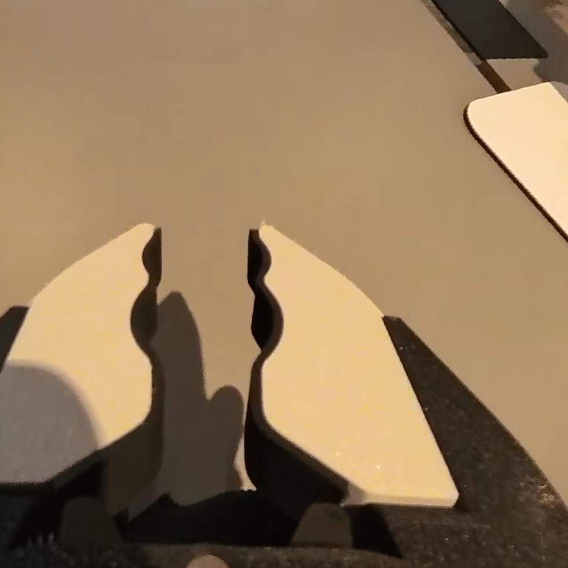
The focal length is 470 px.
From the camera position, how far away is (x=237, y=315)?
0.212m

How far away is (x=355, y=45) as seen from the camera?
0.359 meters

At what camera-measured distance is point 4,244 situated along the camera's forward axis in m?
0.179

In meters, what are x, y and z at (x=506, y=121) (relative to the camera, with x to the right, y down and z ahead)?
(0.161, -0.125, 0.381)

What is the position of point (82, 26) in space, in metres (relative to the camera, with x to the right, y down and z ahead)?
(-0.122, -0.155, 0.253)

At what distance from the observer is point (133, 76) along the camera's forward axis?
0.827 feet

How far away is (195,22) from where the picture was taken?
0.972 feet

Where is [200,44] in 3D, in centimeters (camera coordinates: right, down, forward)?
(-5.7, -15.7, 28.8)

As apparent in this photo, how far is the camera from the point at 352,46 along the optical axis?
14.04 inches

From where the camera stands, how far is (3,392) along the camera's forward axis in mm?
70

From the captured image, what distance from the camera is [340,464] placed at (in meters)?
0.071

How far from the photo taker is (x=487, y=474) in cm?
7.5
